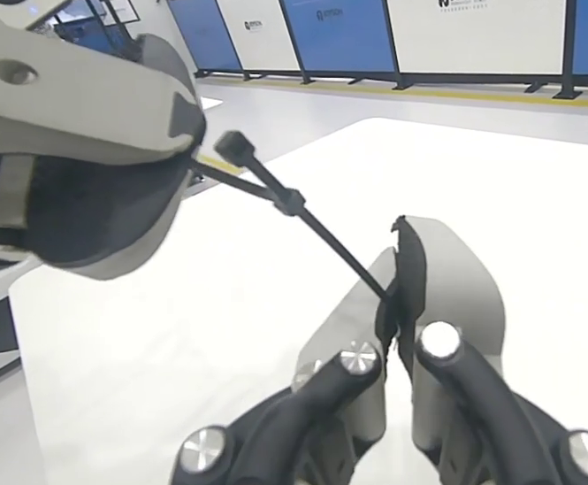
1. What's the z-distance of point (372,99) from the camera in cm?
272.7
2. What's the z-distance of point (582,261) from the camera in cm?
26.8
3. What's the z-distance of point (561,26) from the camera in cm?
185.1
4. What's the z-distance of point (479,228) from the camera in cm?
34.7
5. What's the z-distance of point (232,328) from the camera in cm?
35.9
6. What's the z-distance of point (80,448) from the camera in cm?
30.9
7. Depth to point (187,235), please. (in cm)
52.6
